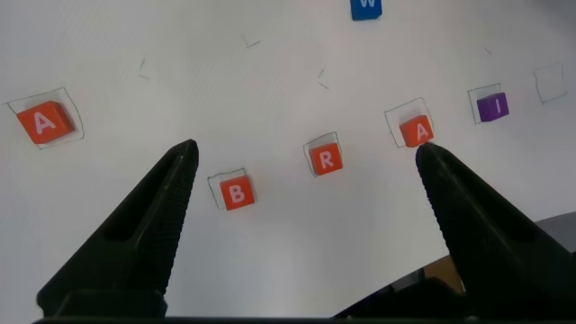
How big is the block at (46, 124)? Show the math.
True size ≈ 3.2 cm
Edge pixels: (38, 105), (53, 140)
Apparent size = √((53 - 38)² + (140 - 105)²) = 38 px
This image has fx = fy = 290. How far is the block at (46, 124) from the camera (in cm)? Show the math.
Distance from the camera = focal length × true size / apparent size = 290 × 3.2 / 38 = 24.4 cm
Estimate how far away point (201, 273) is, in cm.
31.0
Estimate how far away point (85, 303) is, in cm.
6.1
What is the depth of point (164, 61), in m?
0.29
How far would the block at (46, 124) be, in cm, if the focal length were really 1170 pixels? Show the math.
Distance from the camera = focal length × true size / apparent size = 1170 × 3.2 / 38 = 98.5 cm
